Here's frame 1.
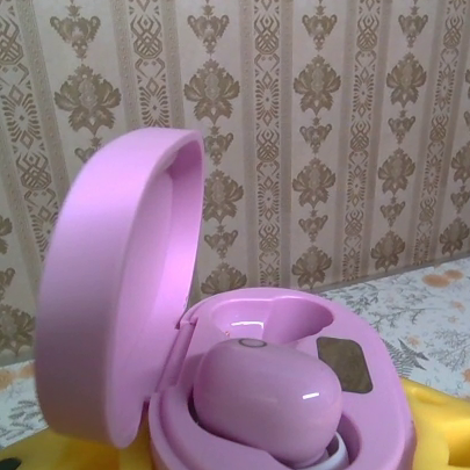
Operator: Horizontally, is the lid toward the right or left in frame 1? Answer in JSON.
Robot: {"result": "left"}
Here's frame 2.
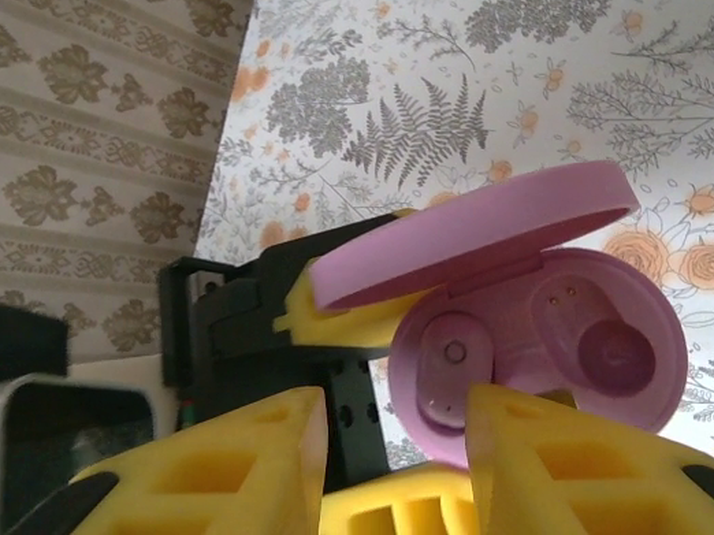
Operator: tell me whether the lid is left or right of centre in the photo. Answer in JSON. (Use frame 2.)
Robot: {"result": "right"}
